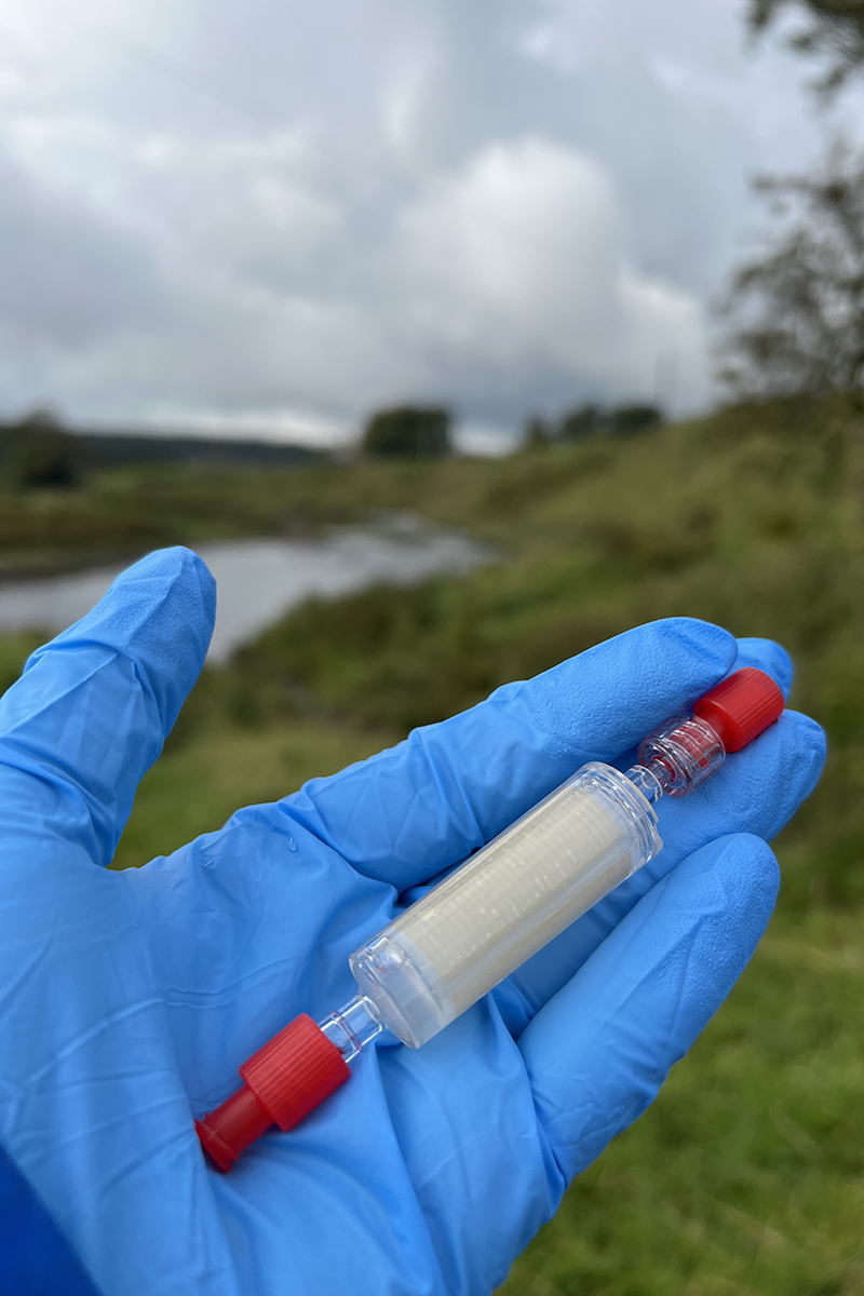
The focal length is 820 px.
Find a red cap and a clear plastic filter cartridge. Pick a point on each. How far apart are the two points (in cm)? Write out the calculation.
Red cap: at (274, 1090), depth ≈ 11.1 cm
Clear plastic filter cartridge: at (491, 912), depth ≈ 11.6 cm
Difference in the image plane ≈ 3.7 cm
Depth difference = 11.6 - 11.1 = 0.5 cm
Straight-line distance = sqrt(difference in the image plane^2 + depth difference^2) = sqrt(3.7^2 + 0.5^2) = 3.7 cm
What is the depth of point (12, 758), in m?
0.118
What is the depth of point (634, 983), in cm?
12.4
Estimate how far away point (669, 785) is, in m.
0.140
